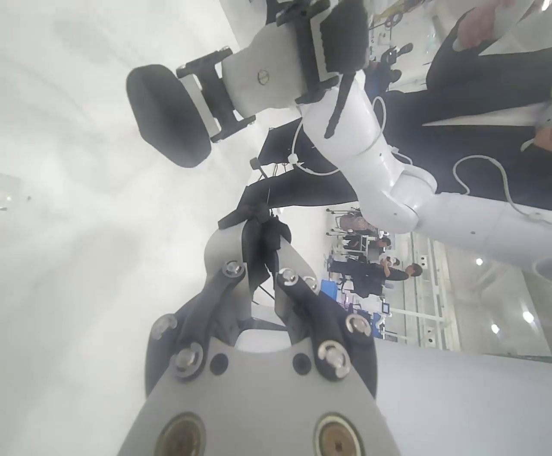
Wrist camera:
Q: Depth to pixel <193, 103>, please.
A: Pixel <193, 103> sits about 12.9 centimeters away.
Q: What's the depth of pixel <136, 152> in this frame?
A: The camera is 23.8 centimeters from pixel <136, 152>.
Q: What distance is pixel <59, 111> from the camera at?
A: Around 18.0 centimeters.
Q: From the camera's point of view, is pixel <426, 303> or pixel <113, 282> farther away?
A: Farther: pixel <426, 303>
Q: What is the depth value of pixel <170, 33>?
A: Pixel <170, 33> sits about 27.2 centimeters away.
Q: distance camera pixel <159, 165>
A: Somewhere near 26.3 centimeters.
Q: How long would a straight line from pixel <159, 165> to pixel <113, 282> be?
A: About 15.6 centimeters apart.
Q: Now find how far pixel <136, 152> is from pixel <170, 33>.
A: approx 18.5 centimeters
